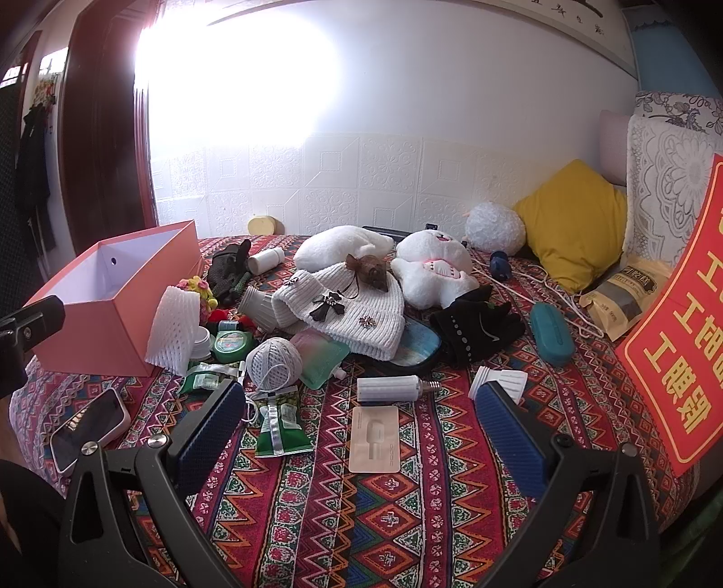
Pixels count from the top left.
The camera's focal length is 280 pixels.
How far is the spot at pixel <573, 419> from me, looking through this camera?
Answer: Somewhere near 251 millimeters.
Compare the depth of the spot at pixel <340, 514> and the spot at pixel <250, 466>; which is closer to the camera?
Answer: It looks like the spot at pixel <340, 514> is nearer.
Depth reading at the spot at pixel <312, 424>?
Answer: 264 millimeters or so.
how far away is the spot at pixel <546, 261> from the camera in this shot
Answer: Somewhere near 621 millimeters.
